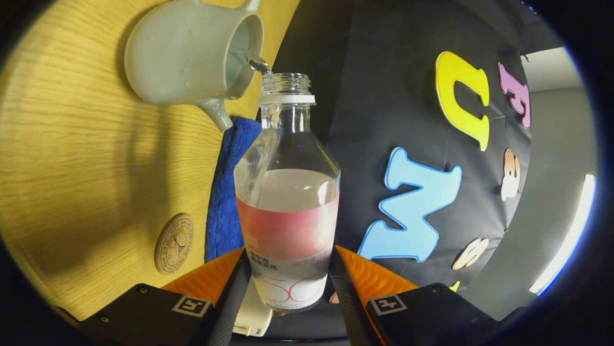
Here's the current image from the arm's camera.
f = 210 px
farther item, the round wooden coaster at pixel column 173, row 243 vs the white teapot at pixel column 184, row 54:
The round wooden coaster
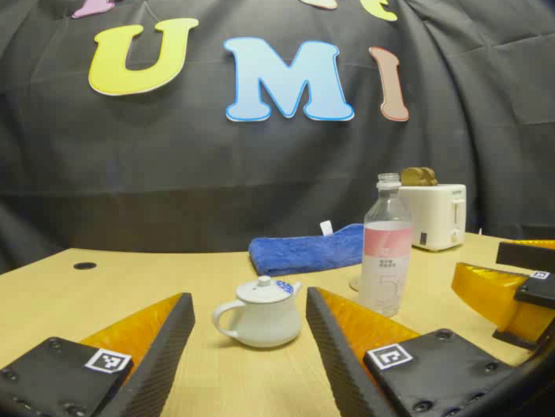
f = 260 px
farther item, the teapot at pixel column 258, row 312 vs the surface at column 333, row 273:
The surface at column 333, row 273
